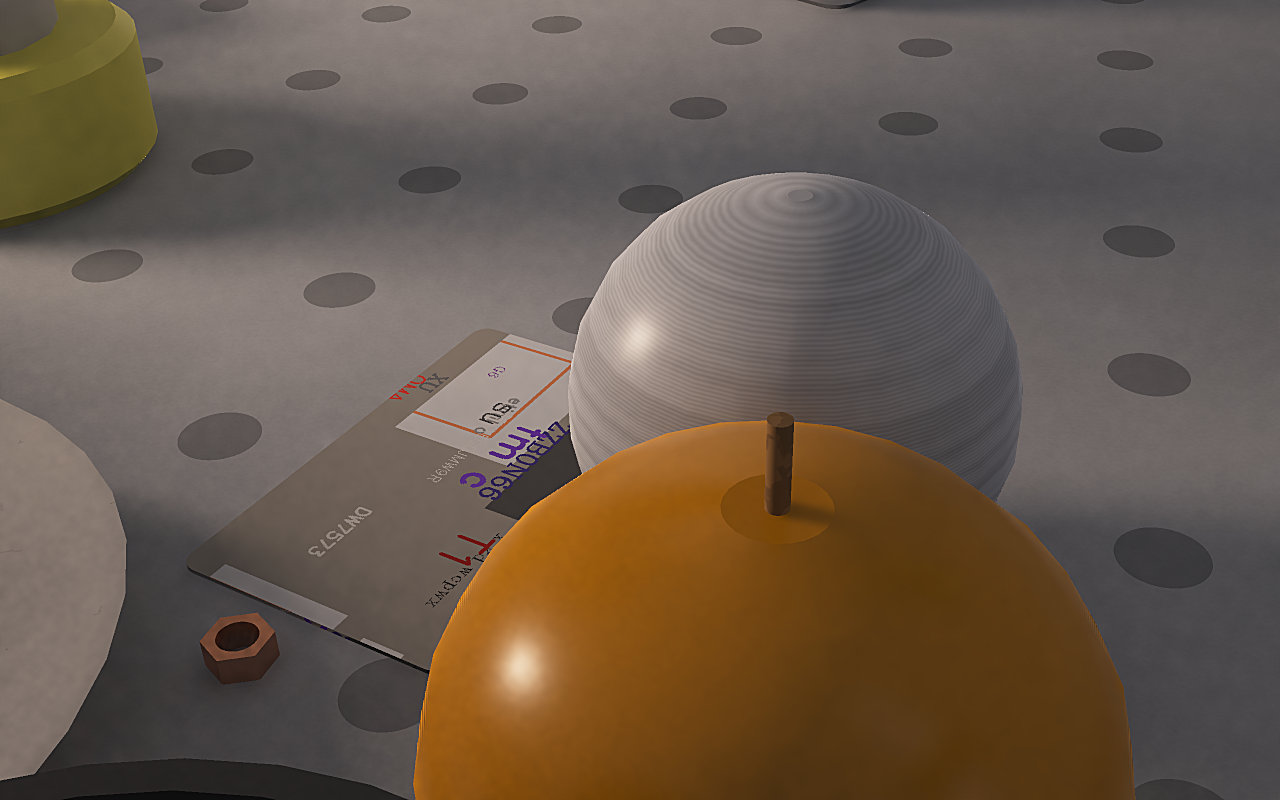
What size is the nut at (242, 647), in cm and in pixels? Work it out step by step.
Physical span ≈ 1.1 cm
Edges: (203, 653), (277, 643)
Apparent span = √((277 − 203)² + (653 − 643)²) = 75 px
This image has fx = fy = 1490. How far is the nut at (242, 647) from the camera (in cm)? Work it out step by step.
Distance = focal length × physical span / apparent span = 1490 × 1.1 / 75 = 21.9 cm
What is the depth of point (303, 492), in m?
0.259
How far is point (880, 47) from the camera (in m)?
0.433
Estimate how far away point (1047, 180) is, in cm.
35.8
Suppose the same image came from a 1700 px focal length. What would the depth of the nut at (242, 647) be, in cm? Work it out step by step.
Distance = focal length × physical span / apparent span = 1700 × 1.1 / 75 = 24.9 cm
